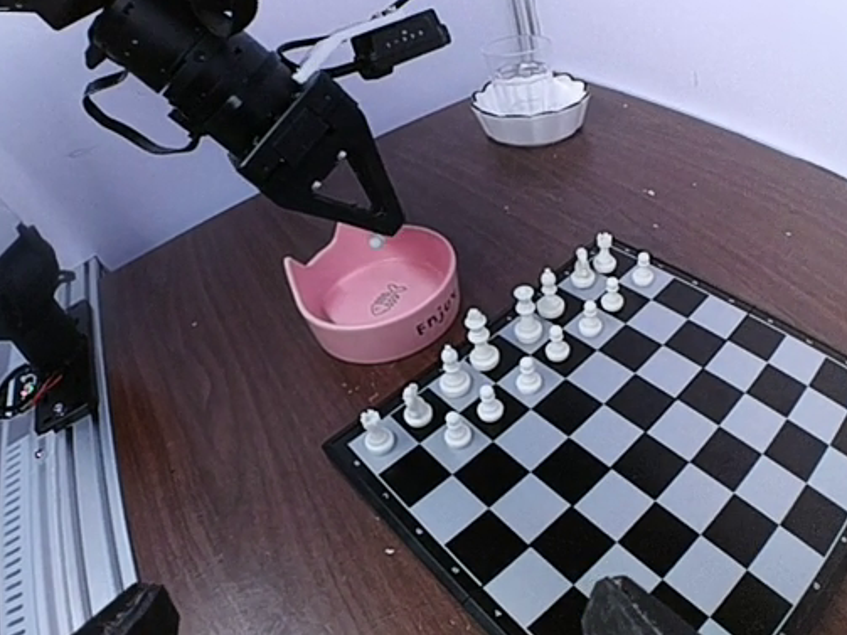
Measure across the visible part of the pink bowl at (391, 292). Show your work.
Physical span ≈ 12.7 cm
Opposite edges: (293, 293), (458, 293)
Span in pixels = 458 - 293 = 165 px
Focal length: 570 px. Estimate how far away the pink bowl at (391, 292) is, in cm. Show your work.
Distance = focal length * physical span / span in pixels = 570 * 12.7 / 165 = 43.9 cm
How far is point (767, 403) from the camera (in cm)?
28.0
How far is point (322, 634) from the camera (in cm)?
27.6
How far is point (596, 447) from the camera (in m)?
0.30
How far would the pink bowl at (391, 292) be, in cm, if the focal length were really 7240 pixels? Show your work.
Distance = focal length * physical span / span in pixels = 7240 * 12.7 / 165 = 557.3 cm
